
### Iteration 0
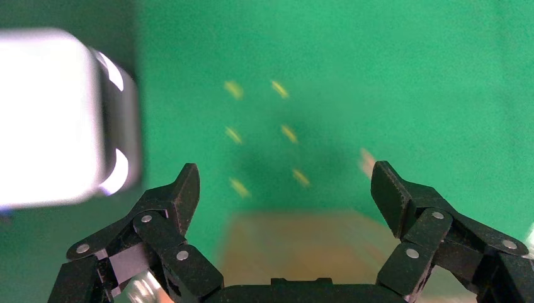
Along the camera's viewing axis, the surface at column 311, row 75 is 0.364 metres out.
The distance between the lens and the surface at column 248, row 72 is 0.366 metres.
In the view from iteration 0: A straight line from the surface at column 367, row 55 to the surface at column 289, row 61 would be 0.105 metres long.

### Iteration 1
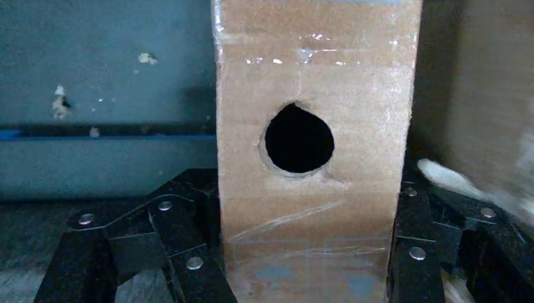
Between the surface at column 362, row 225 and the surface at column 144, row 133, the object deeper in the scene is the surface at column 144, row 133.

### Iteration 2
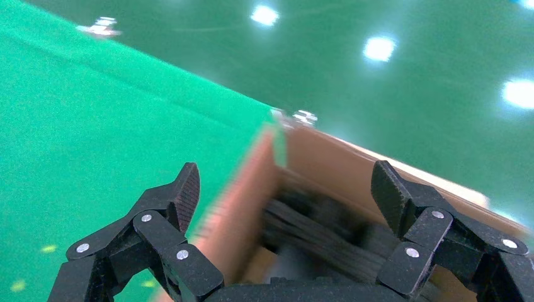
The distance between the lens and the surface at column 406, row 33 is 0.563 metres.
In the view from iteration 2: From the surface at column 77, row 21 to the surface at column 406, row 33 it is 0.758 metres.
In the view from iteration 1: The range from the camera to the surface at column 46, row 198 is 0.242 metres.
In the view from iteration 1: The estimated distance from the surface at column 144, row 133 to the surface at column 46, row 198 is 0.069 metres.
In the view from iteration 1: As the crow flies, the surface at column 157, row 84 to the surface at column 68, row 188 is 0.084 metres.
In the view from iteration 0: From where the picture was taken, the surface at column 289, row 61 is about 0.365 metres away.
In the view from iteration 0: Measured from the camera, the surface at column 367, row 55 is 0.362 metres away.
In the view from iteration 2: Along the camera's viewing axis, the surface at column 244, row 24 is 0.608 metres out.
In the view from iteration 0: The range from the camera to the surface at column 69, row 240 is 0.406 metres.
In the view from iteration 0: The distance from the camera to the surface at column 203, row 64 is 0.368 metres.
